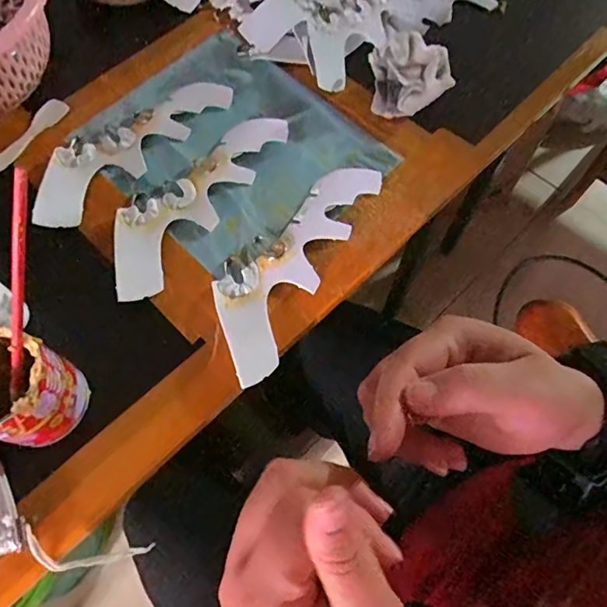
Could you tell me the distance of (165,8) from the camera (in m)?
0.50

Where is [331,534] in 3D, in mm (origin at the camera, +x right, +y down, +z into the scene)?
(10, 81, 166)

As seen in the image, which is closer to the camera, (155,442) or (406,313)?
(155,442)

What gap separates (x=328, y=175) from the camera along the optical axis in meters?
0.43

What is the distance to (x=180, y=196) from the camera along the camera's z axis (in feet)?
1.36

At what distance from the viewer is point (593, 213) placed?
3.567 ft

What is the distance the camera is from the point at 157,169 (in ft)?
1.41

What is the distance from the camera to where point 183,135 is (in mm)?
445

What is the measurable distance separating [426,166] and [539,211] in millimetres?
863

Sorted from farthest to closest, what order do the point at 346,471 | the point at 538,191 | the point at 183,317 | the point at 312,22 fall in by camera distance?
1. the point at 538,191
2. the point at 312,22
3. the point at 183,317
4. the point at 346,471

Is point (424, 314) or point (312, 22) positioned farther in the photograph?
point (424, 314)

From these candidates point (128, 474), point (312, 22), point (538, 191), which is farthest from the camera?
point (538, 191)

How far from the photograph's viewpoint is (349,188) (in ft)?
1.39

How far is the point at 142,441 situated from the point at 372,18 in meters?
0.45

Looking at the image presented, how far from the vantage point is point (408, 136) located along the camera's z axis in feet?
1.47

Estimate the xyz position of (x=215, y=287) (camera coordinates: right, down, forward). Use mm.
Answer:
(-70, -13, 381)

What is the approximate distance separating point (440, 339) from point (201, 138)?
31.3 cm

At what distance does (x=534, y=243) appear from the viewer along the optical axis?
1.17 metres

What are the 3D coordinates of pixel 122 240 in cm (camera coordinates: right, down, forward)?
(-14.8, -5.1, 38.7)

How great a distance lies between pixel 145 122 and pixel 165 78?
0.06m

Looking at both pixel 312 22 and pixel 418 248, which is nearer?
pixel 312 22

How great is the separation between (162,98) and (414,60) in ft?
0.80

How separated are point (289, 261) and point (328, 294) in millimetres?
42
